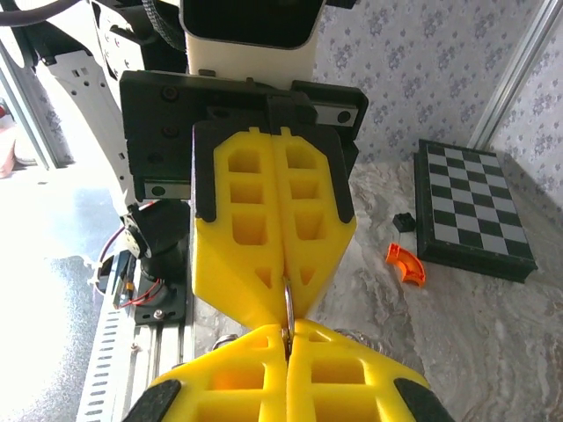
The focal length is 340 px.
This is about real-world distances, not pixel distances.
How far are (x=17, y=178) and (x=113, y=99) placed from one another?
43.5 centimetres

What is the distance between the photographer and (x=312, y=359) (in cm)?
7.2

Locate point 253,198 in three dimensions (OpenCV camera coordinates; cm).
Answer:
(-0.9, -0.4, 11.0)

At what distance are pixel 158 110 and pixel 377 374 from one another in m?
0.11

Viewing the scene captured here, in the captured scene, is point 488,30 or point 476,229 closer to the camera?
point 476,229

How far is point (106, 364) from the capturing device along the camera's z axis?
440 millimetres

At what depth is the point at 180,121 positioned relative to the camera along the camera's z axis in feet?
0.42

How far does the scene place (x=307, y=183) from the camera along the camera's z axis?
114 mm

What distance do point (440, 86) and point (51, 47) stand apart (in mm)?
741

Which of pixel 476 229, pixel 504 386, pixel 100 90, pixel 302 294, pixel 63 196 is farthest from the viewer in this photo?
pixel 63 196

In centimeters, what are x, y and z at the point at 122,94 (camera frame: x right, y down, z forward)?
(-5.6, -4.1, 11.9)

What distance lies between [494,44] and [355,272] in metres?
0.59

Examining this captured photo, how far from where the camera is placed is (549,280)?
0.59m

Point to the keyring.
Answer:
[288, 303]

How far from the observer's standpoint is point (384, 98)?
0.77 metres

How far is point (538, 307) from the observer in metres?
0.54

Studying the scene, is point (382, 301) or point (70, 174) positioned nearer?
point (382, 301)

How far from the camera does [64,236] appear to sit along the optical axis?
588 mm

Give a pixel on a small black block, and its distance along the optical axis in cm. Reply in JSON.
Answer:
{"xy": [404, 222], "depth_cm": 64.7}
